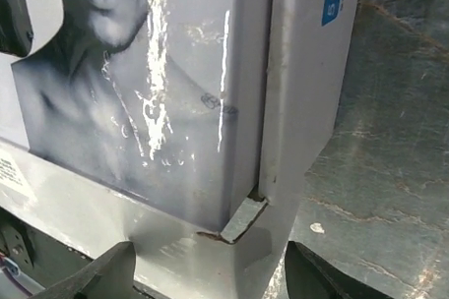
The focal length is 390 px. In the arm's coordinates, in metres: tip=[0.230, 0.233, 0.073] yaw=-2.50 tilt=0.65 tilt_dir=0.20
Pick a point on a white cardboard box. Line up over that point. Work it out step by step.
White cardboard box: at (232, 21)
Where the gripper would land: (209, 250)
Error right in the picture ≈ 0.017 m
Error up in the picture ≈ 0.086 m
Picture right, in the arm's axes = (cos(yaw), sin(yaw)) = (cos(-2.50), sin(-2.50)) = (-0.801, -0.598)
Picture up, in the arm's axes = (-sin(yaw), cos(yaw)) = (0.598, -0.801)
Move = error right × picture right + error up × picture up = 0.017 × (-0.801, -0.598) + 0.086 × (0.598, -0.801) = (0.038, -0.079) m
Goal = tip + move = (0.230, 0.233) + (0.038, -0.079) = (0.268, 0.154) m
Length of the move = √(0.038² + (-0.079)²) = 0.088 m
Already lined up (within 0.02 m)? 0.088 ≥ 0.02, so no
